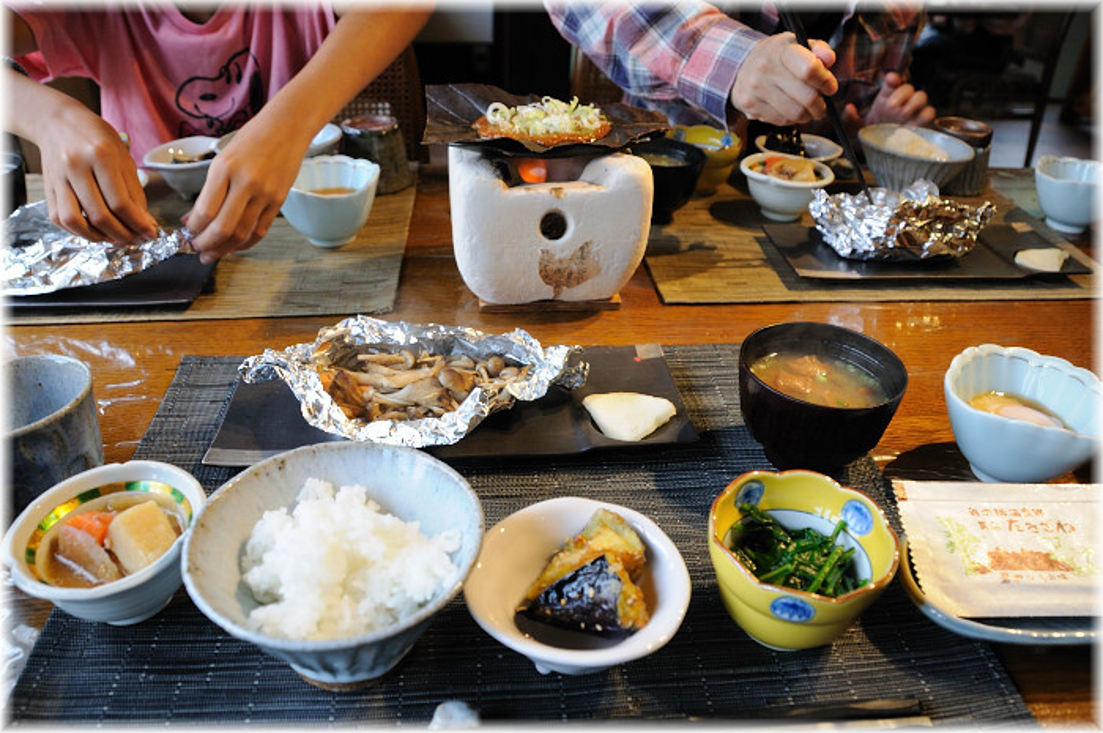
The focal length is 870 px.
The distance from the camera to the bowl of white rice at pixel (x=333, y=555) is 358mm.
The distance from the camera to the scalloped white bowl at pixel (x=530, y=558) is 399mm.
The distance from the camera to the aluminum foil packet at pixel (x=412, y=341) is 543mm.
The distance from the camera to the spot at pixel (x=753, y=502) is 409mm.
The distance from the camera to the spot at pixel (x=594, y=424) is 498mm.
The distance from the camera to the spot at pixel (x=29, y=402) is 461mm.
